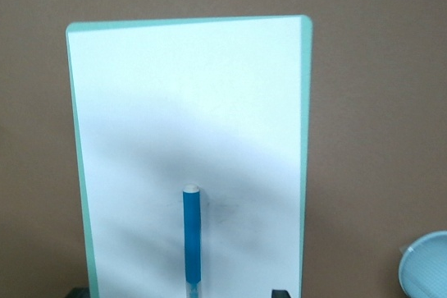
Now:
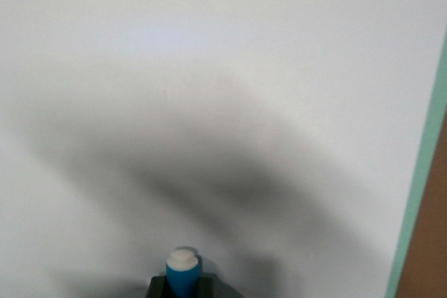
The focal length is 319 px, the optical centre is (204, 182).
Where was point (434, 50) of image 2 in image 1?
[298, 51]
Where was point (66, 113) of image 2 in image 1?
[116, 115]
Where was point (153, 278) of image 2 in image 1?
on the gripper
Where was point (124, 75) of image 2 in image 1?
[144, 90]
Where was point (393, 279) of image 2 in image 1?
[303, 174]
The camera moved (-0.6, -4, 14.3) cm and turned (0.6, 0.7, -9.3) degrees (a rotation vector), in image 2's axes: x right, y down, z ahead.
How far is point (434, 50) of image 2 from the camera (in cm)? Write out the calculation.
In image 1: (298, 51)
Lens distortion: small
With the camera's turn undone = (298, 51) rotated by (-0.6, -0.7, 9.3) degrees = (313, 72)
Shift in x = 313 - 434 = -121 px
Pixels from centre = 313 - 204 = 109 px
Depth = (focal length · move right - pixels from centre · move ahead) / shift = (319 · (-0.6) - 109 · 14.3) / (-121) = (-191.4 - 1558.7) / (-121) = -1750.1 / (-121) = 14.5 cm
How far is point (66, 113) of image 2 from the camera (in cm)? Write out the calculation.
In image 1: (116, 115)
Lens distortion: small
With the camera's turn undone = (116, 115) rotated by (-0.6, -0.7, 9.3) degrees = (124, 105)
Shift in x = 124 - 66 = 58 px
Pixels from centre = 124 - 204 = -80 px
Depth = (focal length · move right - pixels from centre · move ahead) / shift = (319 · (-0.6) - (-80) · 14.3) / 58 = (-191.4 - (-1144)) / 58 = 952.6 / 58 = 16.4 cm
